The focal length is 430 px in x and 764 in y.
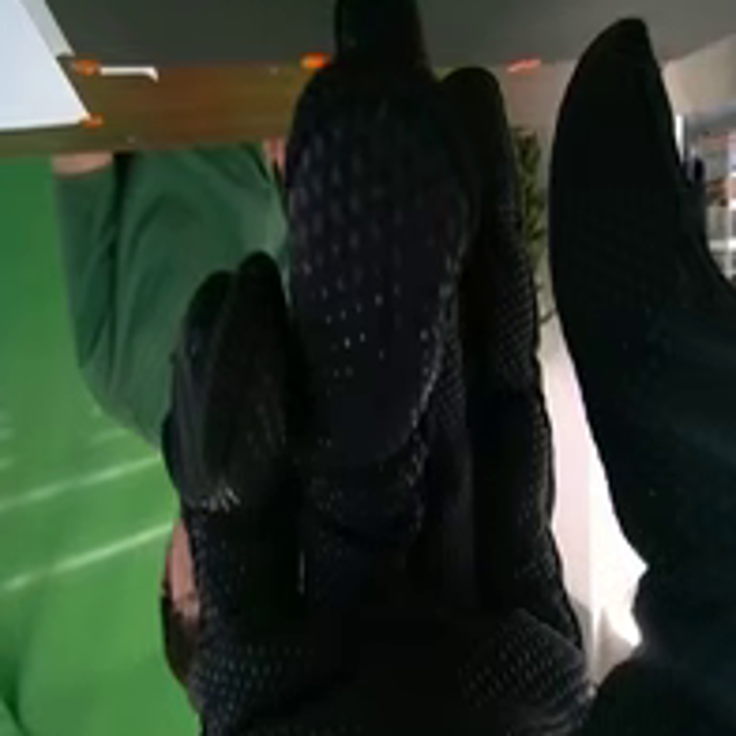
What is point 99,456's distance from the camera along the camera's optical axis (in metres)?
1.140

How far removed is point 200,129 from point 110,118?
0.066 m

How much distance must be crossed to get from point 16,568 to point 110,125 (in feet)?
3.739

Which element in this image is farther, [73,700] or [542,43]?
[73,700]

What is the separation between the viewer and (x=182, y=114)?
0.283 m

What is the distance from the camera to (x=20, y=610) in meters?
1.091

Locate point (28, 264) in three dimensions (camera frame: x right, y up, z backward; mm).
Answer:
(-820, 140, -1037)

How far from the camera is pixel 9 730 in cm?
110.7

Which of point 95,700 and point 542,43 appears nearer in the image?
point 542,43

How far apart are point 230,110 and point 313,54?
85 millimetres

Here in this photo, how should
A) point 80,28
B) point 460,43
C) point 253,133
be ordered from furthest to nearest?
point 253,133 → point 460,43 → point 80,28

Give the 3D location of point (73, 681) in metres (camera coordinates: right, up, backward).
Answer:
(-0.795, -0.477, -1.160)

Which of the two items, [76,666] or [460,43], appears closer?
[460,43]

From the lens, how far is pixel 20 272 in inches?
40.68

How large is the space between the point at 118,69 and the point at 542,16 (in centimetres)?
23.0

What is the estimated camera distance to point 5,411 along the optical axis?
1.046m

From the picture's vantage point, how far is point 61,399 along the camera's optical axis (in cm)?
109.4

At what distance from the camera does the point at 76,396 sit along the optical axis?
110.6cm

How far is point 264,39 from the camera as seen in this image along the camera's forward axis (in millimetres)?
212

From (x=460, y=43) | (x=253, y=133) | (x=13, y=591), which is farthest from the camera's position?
(x=13, y=591)

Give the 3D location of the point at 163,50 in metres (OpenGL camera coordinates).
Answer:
(-0.098, 0.085, -0.204)

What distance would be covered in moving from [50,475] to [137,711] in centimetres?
45.2

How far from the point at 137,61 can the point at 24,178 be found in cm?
108.8
